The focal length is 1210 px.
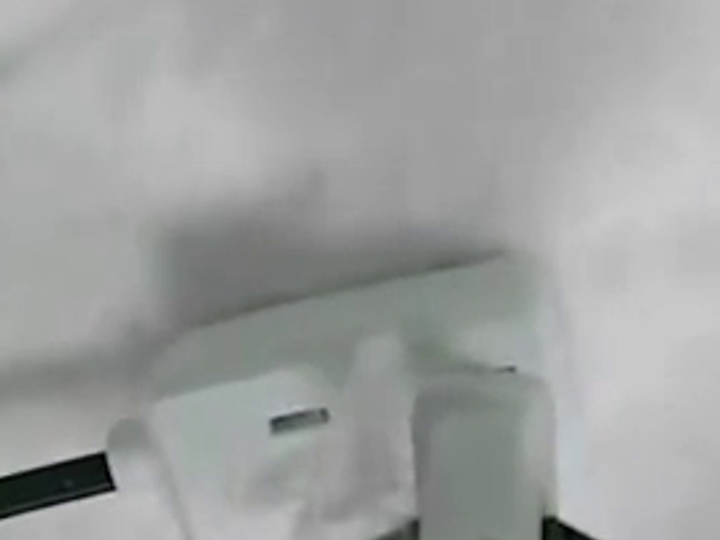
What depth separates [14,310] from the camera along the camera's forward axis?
0.479 feet

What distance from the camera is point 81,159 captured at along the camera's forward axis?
13.8 centimetres

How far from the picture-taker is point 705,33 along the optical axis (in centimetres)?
11.8

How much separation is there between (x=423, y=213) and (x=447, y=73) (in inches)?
0.62

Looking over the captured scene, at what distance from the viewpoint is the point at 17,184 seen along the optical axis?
14.1 cm

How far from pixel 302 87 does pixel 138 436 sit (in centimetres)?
4.6

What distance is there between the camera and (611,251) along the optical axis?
0.13m

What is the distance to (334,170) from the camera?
0.432 ft

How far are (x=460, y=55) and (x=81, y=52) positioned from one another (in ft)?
0.13

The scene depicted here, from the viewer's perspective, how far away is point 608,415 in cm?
13.5

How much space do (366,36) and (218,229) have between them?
2.8 centimetres

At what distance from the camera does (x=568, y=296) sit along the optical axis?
130 mm

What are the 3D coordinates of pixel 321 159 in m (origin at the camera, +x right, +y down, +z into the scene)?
(-0.004, -0.012, 0.132)

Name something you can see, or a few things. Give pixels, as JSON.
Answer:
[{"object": "white outlet socket", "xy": [270, 431]}, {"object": "white two-prong plug", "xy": [474, 471]}]

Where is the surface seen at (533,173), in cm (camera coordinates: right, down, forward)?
(1.8, -1.0, 12.7)
